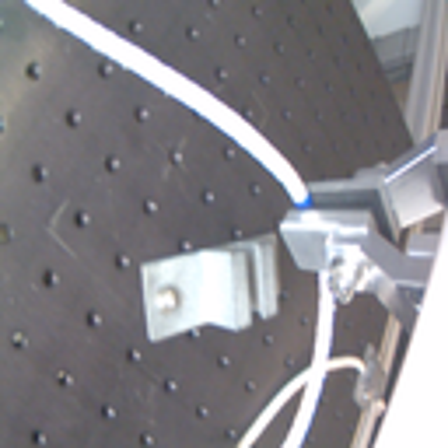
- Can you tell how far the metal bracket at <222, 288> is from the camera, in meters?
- 0.182 meters
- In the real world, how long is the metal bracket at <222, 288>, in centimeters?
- 6.7 centimeters
